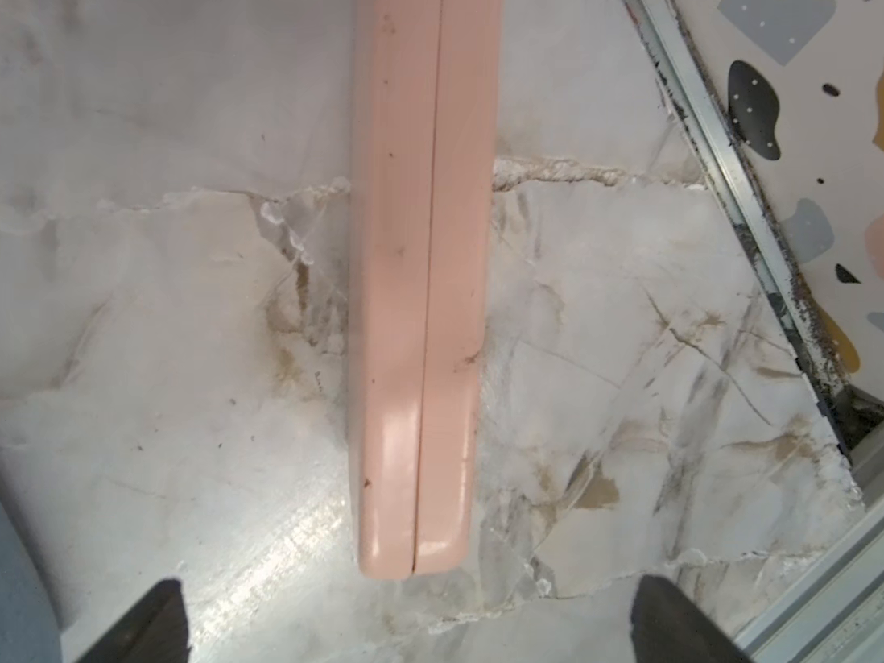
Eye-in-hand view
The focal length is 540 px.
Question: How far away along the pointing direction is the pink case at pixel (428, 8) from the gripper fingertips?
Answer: About 7.1 cm.

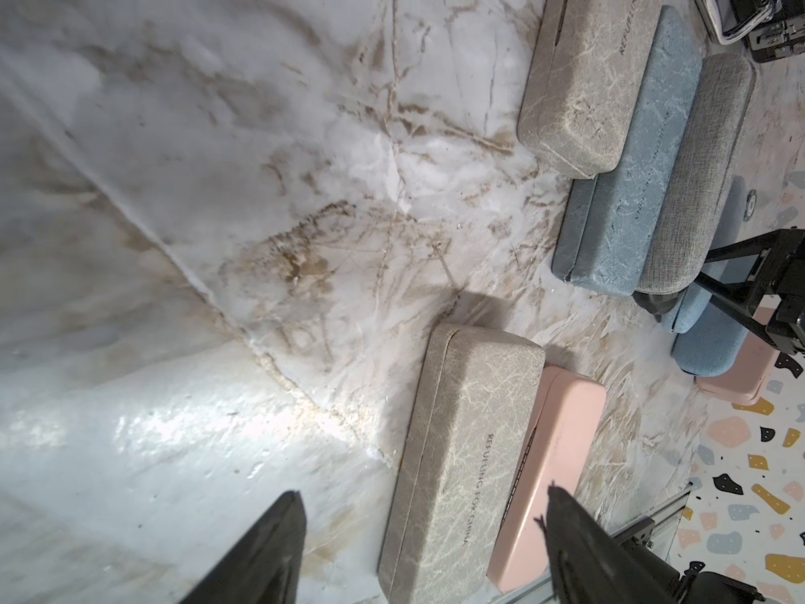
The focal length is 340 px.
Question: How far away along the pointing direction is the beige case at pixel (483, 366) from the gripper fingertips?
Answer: About 8.0 cm.

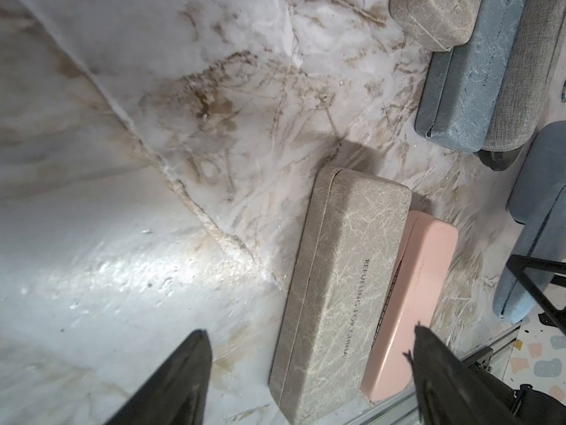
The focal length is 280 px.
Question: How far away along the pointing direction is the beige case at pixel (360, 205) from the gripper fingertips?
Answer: About 8.4 cm.

